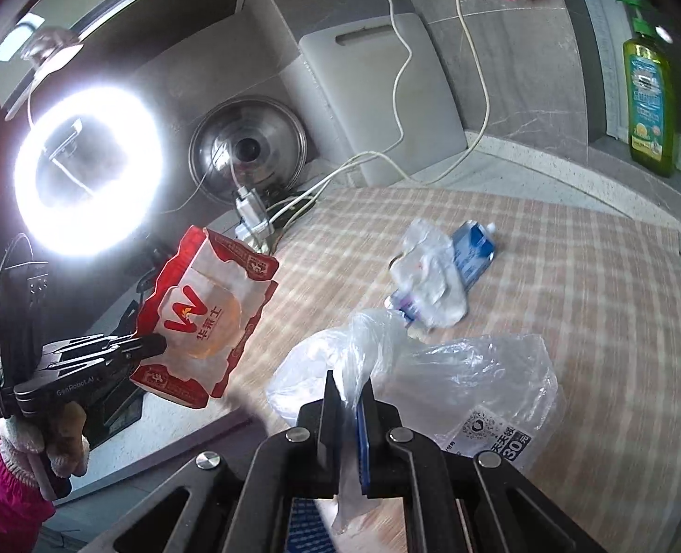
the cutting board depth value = 0.489m
